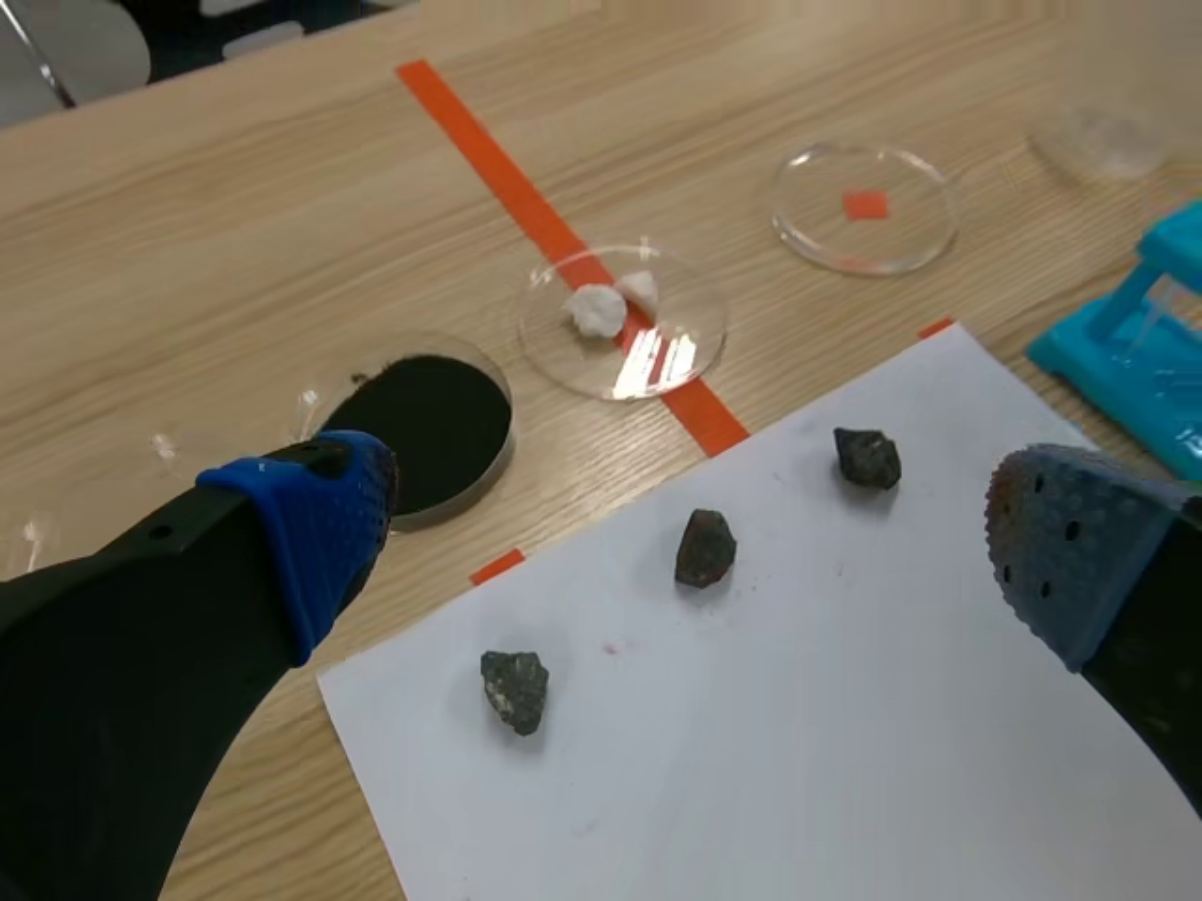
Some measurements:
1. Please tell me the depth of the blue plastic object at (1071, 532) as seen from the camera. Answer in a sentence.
I'd say 92 mm.
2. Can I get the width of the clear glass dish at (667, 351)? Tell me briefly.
Around 93 mm across.
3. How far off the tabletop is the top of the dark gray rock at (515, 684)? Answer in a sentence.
It reaches 19 mm.
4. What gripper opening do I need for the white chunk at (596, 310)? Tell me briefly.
Best guess: 24 mm.
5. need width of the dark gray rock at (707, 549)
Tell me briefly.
Roughly 20 mm.
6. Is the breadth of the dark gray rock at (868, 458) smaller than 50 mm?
yes
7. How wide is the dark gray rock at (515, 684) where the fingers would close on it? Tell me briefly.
19 mm or so.
